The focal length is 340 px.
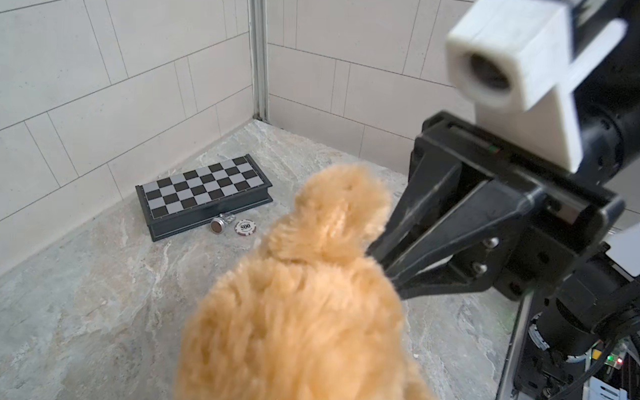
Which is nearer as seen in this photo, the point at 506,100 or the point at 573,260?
the point at 506,100

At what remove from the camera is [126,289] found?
1.645ft

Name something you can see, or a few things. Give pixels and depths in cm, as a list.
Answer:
- white poker chip (245, 227): 62.9 cm
- closed folding chessboard (203, 189): 64.8 cm

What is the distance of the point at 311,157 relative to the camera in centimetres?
82.9

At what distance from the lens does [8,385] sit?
0.372 metres

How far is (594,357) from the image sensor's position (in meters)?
0.499

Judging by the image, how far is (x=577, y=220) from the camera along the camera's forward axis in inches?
6.56

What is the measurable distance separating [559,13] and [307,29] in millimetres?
787

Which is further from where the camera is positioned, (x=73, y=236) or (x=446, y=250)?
(x=73, y=236)

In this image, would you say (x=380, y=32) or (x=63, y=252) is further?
(x=380, y=32)

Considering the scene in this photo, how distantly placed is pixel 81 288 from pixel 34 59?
0.342 meters

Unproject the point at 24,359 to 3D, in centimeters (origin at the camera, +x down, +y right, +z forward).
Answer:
(20.7, -41.5, 39.9)

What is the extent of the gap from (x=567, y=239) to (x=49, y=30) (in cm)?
68.2

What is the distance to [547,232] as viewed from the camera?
0.588ft

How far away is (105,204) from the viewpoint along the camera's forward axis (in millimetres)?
657

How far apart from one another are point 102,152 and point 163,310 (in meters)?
0.344

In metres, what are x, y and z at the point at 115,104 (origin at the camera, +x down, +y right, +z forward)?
(-0.170, -0.397, 0.623)

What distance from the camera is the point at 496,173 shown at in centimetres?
17.7
